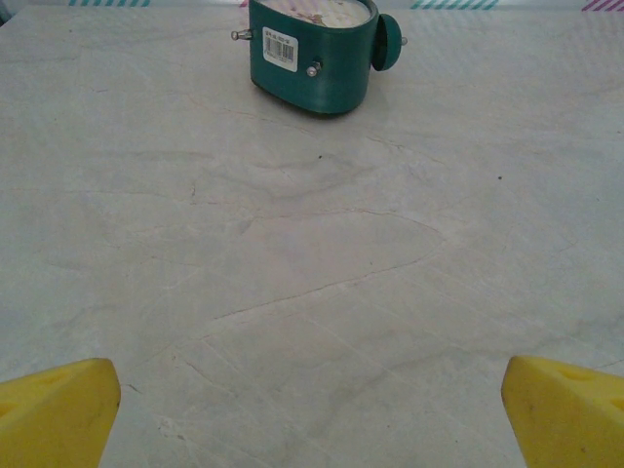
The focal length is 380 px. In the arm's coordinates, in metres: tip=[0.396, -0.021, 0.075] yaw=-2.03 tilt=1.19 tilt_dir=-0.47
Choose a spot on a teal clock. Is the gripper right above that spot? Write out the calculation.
Teal clock: at (317, 54)
Where the gripper would land: (305, 441)
Error right in the image ≈ 0.006 m
Error up in the image ≈ 0.194 m
Image right, in the arm's axes = (cos(yaw), sin(yaw)) = (cos(-2.03), sin(-2.03)) = (-0.443, -0.896)
Image up, in the arm's axes = (-sin(yaw), cos(yaw)) = (0.896, -0.443)
Move = error right * image right + error up * image up = 0.006 * (-0.443, -0.896) + 0.194 * (0.896, -0.443) = (0.171, -0.091) m
Goal = tip + move = (0.396, -0.021) + (0.171, -0.091) = (0.567, -0.112) m
Distance to move = sqrt(0.171^2 + (-0.091)^2) = 0.194 m
Lined up (within 0.02 m)? 0.194 >= 0.02, so no
